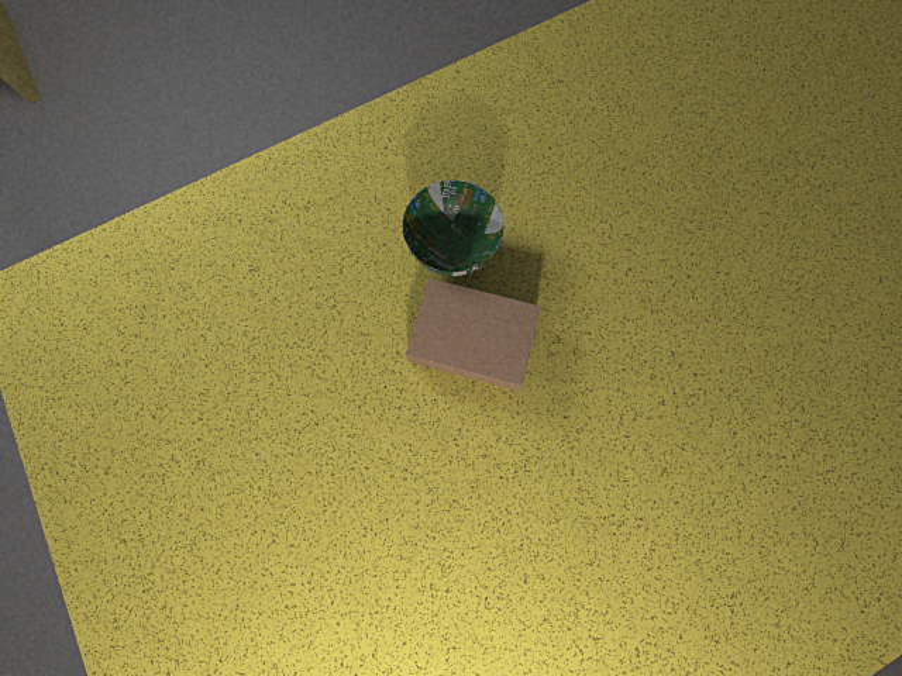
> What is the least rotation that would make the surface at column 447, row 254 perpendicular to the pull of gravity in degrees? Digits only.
1
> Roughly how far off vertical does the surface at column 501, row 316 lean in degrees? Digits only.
90
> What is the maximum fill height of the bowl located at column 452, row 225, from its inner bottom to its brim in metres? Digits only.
0.08
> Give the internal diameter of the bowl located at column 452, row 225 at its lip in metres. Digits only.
0.15
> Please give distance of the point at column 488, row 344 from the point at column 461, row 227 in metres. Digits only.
0.22
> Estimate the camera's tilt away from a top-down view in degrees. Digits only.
14
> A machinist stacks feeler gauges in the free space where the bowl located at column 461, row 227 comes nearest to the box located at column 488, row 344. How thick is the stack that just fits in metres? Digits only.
0.01
